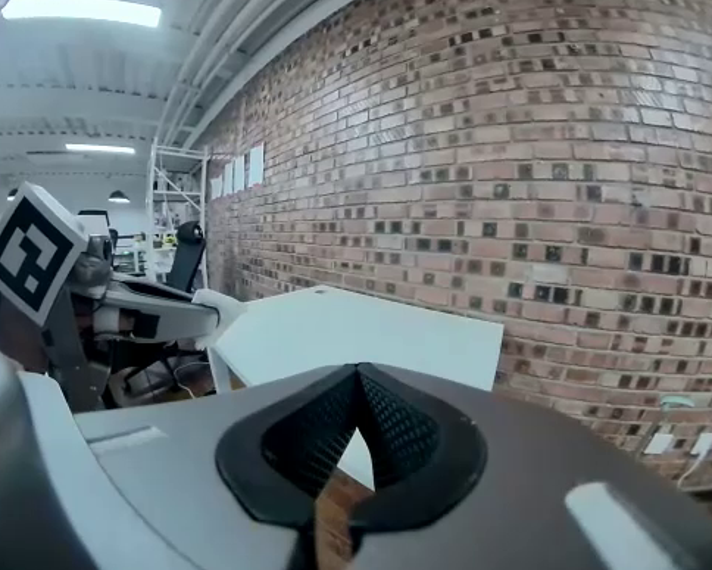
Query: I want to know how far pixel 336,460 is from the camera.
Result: Approximately 9.8 centimetres
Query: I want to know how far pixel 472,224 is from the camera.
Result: Approximately 64.0 centimetres
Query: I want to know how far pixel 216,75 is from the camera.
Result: Approximately 152.0 centimetres
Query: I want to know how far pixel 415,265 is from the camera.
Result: Approximately 78.9 centimetres
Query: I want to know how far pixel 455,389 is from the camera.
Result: Approximately 8.4 centimetres
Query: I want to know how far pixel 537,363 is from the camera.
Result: Approximately 58.0 centimetres
